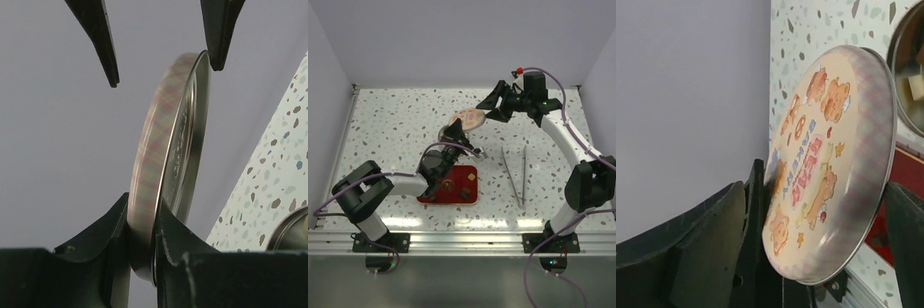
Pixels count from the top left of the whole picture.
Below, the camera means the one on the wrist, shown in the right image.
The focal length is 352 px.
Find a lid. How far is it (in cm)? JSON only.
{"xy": [828, 159], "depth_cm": 16.6}
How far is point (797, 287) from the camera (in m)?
0.236
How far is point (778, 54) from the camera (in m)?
0.708
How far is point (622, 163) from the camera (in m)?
0.711
